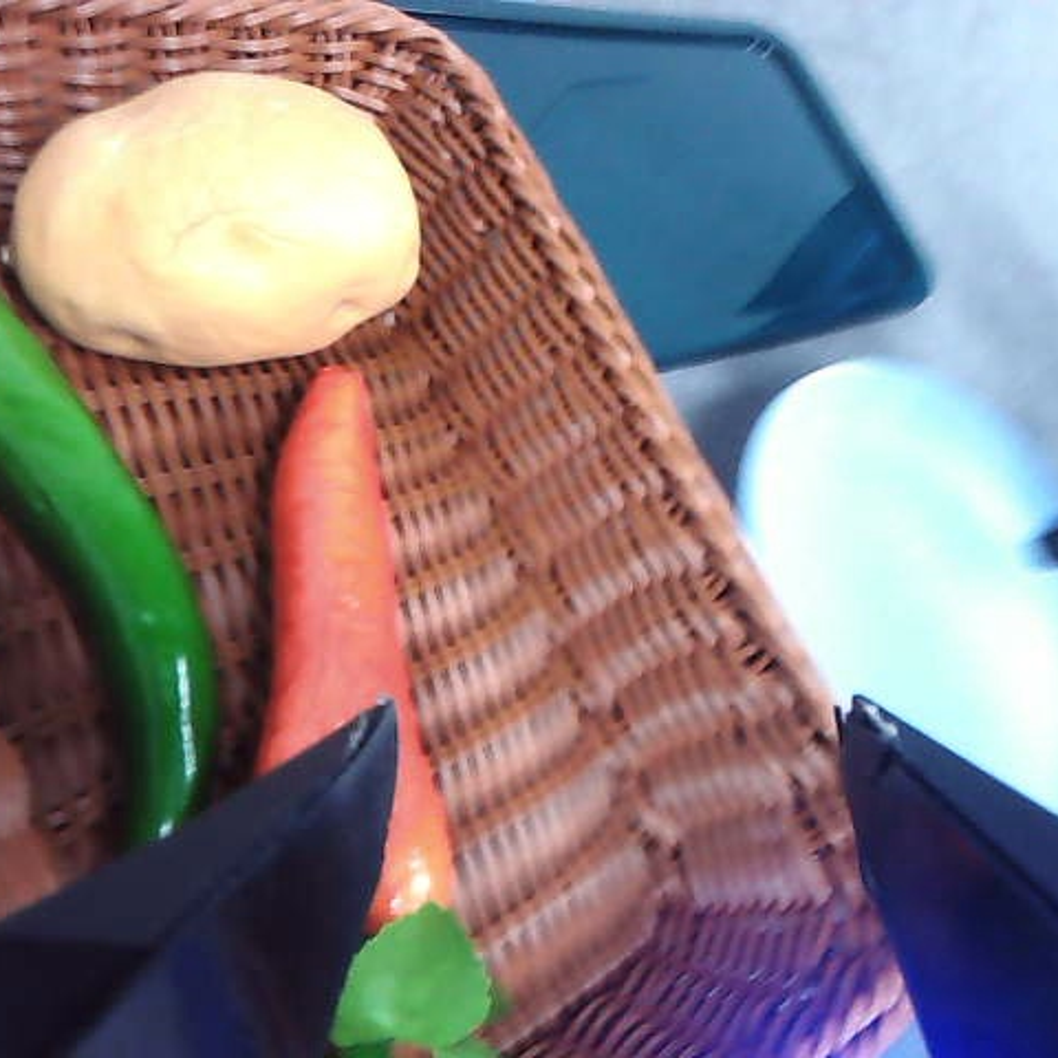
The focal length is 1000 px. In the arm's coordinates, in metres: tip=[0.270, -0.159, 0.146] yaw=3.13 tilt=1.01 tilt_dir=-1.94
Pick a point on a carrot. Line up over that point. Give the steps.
Carrot: pixel (342, 598)
Going straight down, the gripper lands at: (349, 911)
Error right in the picture ≈ -0.020 m
Error up in the picture ≈ 0.060 m
Picture right, in the arm's axes = (cos(yaw), sin(yaw)) = (cos(3.13), sin(3.13)) = (-1.000, 0.012)
Picture up, in the arm's axes = (-sin(yaw), cos(yaw)) = (-0.012, -1.000)
Move = error right * picture right + error up * picture up = -0.020 * (-1.000, 0.012) + 0.060 * (-0.012, -1.000) = (0.019, -0.060) m
Target = tip + move = (0.270, -0.159) + (0.019, -0.060) = (0.289, -0.219) m
Distance to move = sqrt(0.019^2 + (-0.060)^2) = 0.063 m
Lined up to begin with (within 0.02 m)? 0.063 >= 0.02, so no
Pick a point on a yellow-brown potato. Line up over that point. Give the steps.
Yellow-brown potato: pixel (214, 212)
Going straight down, the gripper lands at: (349, 911)
Error right in the picture ≈ -0.066 m
Error up in the picture ≈ 0.127 m
Picture right, in the arm's axes = (cos(yaw), sin(yaw)) = (cos(3.13), sin(3.13)) = (-1.000, 0.012)
Picture up, in the arm's axes = (-sin(yaw), cos(yaw)) = (-0.012, -1.000)
Move = error right * picture right + error up * picture up = -0.066 * (-1.000, 0.012) + 0.127 * (-0.012, -1.000) = (0.064, -0.128) m
Target = tip + move = (0.270, -0.159) + (0.064, -0.128) = (0.334, -0.287) m
Distance to move = sqrt(0.064^2 + (-0.128)^2) = 0.143 m
Lined up to begin with (within 0.02 m)? 0.143 >= 0.02, so no
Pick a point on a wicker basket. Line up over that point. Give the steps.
Wicker basket: pixel (563, 552)
Going straight down, the gripper lands at: (349, 911)
Error right in the picture ≈ 0.041 m
Error up in the picture ≈ 0.096 m
Picture right, in the arm's axes = (cos(yaw), sin(yaw)) = (cos(3.13), sin(3.13)) = (-1.000, 0.012)
Picture up, in the arm's axes = (-sin(yaw), cos(yaw)) = (-0.012, -1.000)
Move = error right * picture right + error up * picture up = 0.041 * (-1.000, 0.012) + 0.096 * (-0.012, -1.000) = (-0.042, -0.096) m
Target = tip + move = (0.270, -0.159) + (-0.042, -0.096) = (0.228, -0.255) m
Distance to move = sqrt((-0.042)^2 + (-0.096)^2) = 0.105 m
Lined up to begin with (within 0.02 m)? 0.105 >= 0.02, so no
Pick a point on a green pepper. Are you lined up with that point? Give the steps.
Green pepper: pixel (54, 488)
Going straight down, the gripper lands at: (349, 911)
Error right in the picture ≈ -0.081 m
Error up in the picture ≈ 0.069 m
Picture right, in the arm's axes = (cos(yaw), sin(yaw)) = (cos(3.13), sin(3.13)) = (-1.000, 0.012)
Picture up, in the arm's axes = (-sin(yaw), cos(yaw)) = (-0.012, -1.000)
Move = error right * picture right + error up * picture up = -0.081 * (-1.000, 0.012) + 0.069 * (-0.012, -1.000) = (0.080, -0.070) m
Target = tip + move = (0.270, -0.159) + (0.080, -0.070) = (0.350, -0.229) m
Distance to move = sqrt(0.080^2 + (-0.070)^2) = 0.106 m
Lined up (within 0.02 m)? 0.106 >= 0.02, so no
